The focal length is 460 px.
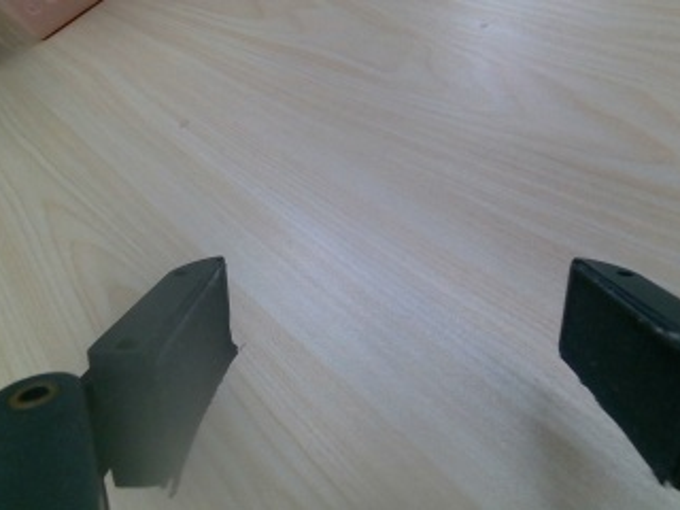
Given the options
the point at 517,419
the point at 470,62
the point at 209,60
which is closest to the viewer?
the point at 517,419

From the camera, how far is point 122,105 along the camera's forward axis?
0.277 meters

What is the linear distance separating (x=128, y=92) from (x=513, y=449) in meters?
0.281

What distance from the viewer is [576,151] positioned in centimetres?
17.0

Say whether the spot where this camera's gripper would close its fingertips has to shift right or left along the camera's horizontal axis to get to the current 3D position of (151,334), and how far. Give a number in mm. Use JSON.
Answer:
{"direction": "left", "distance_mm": 40}

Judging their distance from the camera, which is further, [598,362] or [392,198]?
[392,198]

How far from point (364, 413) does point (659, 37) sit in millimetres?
195

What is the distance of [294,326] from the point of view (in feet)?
0.537

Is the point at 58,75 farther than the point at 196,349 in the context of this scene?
Yes

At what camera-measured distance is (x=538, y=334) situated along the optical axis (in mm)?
139

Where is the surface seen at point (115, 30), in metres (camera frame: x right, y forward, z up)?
(-0.162, 0.337, 0.162)

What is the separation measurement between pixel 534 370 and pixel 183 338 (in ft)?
0.337

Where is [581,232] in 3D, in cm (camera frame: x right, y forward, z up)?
(8.1, 15.2, 0.7)

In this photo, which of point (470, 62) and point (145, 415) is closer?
point (145, 415)

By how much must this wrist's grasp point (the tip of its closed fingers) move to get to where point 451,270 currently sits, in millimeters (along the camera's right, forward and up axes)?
(26, 46, 1)

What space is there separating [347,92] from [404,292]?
0.378 feet

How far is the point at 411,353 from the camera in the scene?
14.7 cm

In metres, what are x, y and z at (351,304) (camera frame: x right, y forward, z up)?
(0.004, 0.162, -0.017)

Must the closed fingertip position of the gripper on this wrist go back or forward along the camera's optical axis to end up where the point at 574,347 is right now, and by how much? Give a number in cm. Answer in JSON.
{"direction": "back", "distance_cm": 2.1}

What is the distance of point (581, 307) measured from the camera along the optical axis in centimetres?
8.7

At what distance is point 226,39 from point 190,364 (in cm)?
26.0

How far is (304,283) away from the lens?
172 millimetres

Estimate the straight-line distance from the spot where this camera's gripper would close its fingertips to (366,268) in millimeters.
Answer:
57

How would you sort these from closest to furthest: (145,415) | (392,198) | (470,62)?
1. (145,415)
2. (392,198)
3. (470,62)

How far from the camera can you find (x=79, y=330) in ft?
0.625

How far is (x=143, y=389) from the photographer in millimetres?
65

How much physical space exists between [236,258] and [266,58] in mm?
134
